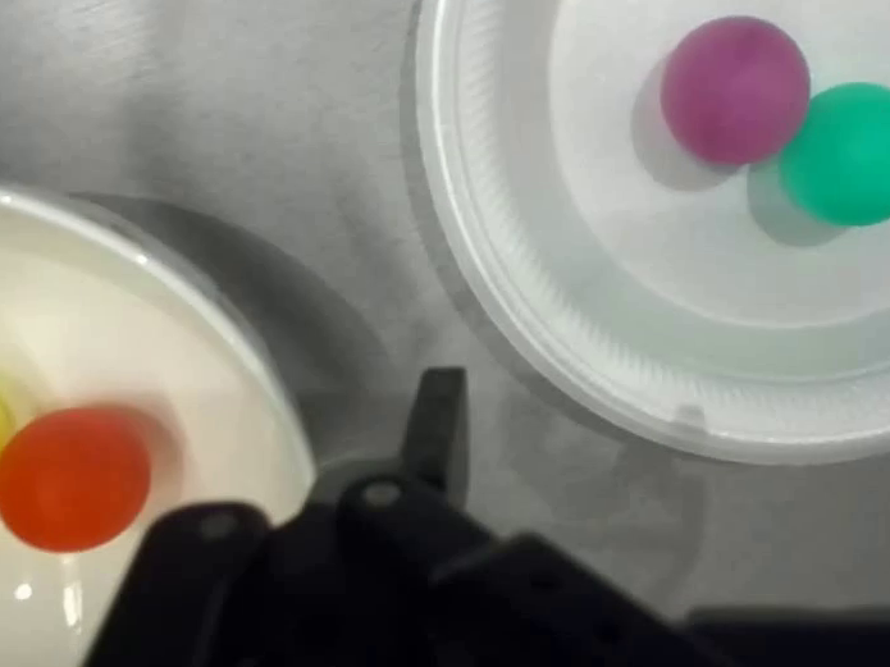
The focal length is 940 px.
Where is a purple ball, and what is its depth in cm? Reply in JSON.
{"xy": [738, 69], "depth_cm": 23.6}
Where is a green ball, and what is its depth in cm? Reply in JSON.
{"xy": [857, 159], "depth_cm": 25.3}
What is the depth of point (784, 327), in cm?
29.7
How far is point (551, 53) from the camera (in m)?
0.266
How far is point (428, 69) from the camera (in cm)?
24.6
